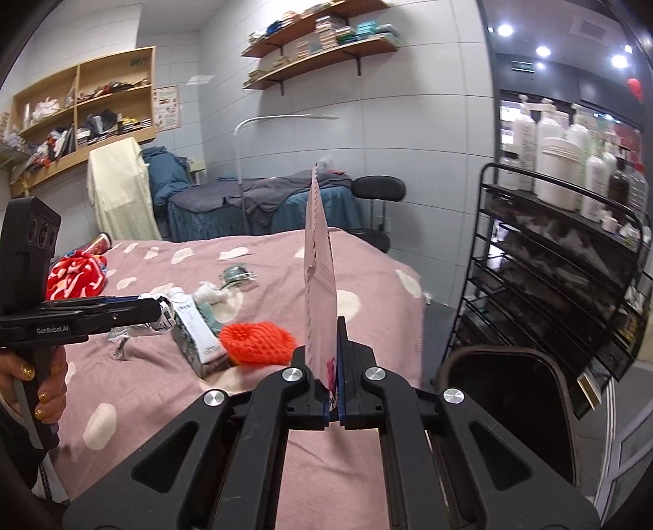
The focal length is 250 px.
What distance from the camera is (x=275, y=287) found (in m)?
0.403

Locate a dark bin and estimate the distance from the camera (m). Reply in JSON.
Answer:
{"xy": [506, 391], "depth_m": 0.312}

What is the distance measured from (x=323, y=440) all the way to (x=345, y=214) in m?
1.224

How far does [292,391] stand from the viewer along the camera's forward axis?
0.074 m

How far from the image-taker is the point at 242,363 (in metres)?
0.263

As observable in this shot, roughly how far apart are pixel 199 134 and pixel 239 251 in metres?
2.938

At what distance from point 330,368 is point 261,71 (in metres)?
1.977

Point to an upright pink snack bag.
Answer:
(320, 285)

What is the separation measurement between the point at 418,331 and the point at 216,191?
181.4 centimetres

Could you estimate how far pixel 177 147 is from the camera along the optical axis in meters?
2.391

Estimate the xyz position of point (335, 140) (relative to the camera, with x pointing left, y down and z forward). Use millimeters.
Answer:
(-29, -777, 1451)

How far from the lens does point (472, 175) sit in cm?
102.2

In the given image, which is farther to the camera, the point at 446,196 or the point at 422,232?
the point at 422,232

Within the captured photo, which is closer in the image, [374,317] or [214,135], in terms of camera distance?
[374,317]

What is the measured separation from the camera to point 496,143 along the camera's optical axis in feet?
2.858

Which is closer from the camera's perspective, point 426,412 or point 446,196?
point 426,412

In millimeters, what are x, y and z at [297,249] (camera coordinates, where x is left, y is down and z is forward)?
(68, -28, 505)

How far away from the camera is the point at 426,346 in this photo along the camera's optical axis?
3.773 ft

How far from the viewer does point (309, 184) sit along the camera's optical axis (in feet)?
3.860
